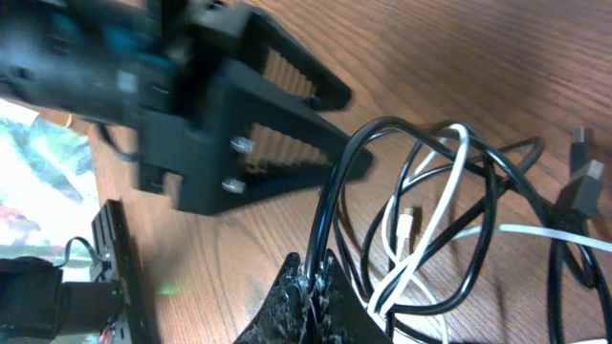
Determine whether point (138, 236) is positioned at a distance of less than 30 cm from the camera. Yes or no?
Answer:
no
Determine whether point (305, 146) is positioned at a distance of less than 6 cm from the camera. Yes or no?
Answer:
no
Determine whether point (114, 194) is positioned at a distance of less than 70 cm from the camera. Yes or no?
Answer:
yes
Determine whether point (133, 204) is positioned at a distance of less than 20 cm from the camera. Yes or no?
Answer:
no
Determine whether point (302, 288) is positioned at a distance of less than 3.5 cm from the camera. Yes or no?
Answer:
no
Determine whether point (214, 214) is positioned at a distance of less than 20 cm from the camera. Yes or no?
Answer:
yes
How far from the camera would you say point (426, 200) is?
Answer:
about 24.7 cm
